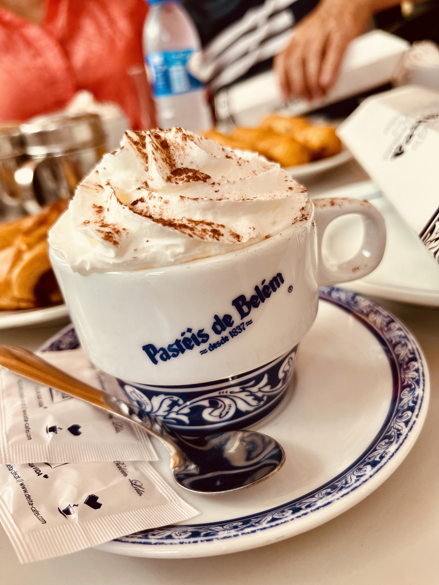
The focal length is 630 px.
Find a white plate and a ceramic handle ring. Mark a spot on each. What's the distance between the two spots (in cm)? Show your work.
White plate: pixel (314, 433), depth ≈ 21.4 cm
Ceramic handle ring: pixel (366, 246), depth ≈ 23.8 cm
Offset in the image plane ≈ 7.0 cm
Depth offset = 23.8 − 21.4 = 2.4 cm
Distance = √(offset in the image plane² + depth offset²) = √(7.0² + 2.4²) = 7.4 cm
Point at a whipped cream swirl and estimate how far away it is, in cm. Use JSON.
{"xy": [173, 203], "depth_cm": 20.2}
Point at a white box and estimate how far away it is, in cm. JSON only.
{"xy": [350, 81], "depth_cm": 48.5}
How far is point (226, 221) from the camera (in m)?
0.200
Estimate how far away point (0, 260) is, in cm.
32.3
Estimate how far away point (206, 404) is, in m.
0.219
